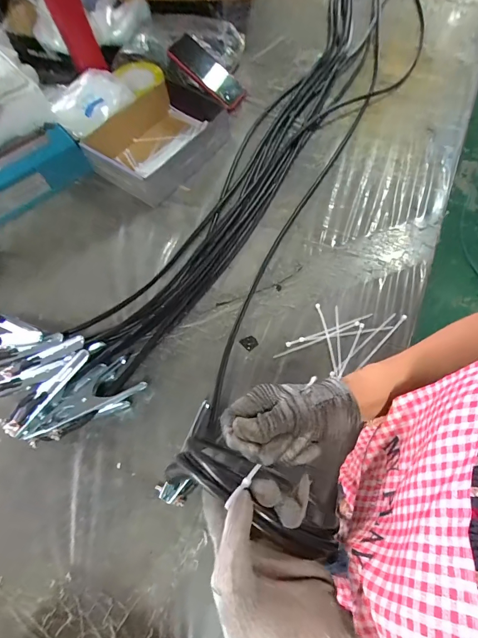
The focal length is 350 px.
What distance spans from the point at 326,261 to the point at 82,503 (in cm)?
51.3

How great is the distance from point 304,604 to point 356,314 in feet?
1.370

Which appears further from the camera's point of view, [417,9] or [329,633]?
[417,9]

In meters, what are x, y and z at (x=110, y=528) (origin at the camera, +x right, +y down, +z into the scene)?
(-0.159, 0.268, 0.450)

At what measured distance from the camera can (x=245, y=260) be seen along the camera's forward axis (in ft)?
2.069

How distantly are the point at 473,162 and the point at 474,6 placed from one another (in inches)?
36.12

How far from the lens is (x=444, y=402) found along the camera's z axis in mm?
232

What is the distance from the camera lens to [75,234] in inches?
27.48

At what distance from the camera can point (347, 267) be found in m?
0.598

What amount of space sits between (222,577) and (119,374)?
379 mm

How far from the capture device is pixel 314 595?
234 mm

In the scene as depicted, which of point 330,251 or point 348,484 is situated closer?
point 348,484

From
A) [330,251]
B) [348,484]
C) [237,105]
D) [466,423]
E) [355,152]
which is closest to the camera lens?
[466,423]

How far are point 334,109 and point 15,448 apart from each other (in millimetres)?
851

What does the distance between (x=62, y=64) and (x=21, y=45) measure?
9.7 cm

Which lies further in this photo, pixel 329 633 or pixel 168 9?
pixel 168 9

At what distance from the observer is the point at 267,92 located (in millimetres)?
849

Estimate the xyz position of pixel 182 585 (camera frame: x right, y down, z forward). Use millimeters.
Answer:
(-66, 324, 415)

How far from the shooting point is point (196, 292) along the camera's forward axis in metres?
0.602

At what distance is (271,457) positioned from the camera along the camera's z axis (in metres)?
0.292

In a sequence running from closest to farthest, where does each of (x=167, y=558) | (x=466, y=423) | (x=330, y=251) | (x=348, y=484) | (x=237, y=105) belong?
(x=466, y=423)
(x=348, y=484)
(x=167, y=558)
(x=330, y=251)
(x=237, y=105)

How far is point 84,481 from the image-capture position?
481mm

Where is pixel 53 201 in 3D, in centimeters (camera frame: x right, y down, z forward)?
(-34.9, -22.1, 74.3)
